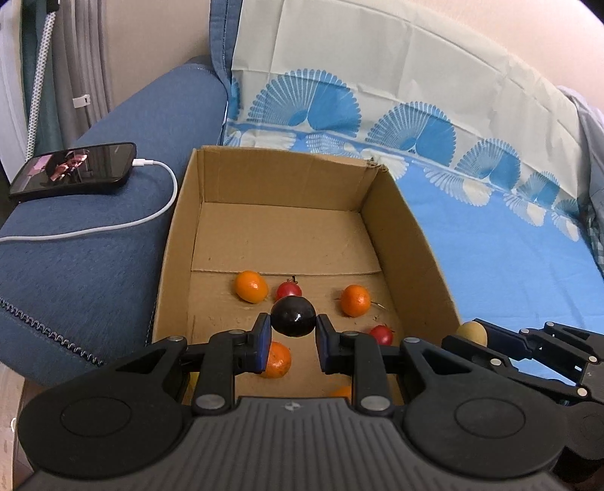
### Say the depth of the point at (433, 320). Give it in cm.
The camera is 28.0 cm from the point at (433, 320).

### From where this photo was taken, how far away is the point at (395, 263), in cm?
Its depth is about 36.7 cm.

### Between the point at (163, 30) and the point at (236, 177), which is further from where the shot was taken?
It's the point at (163, 30).

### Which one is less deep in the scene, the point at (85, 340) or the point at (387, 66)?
The point at (85, 340) is closest.

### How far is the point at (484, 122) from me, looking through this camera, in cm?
The depth is 60.2 cm.

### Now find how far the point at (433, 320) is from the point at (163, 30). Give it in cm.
Straight line: 97.3 cm.

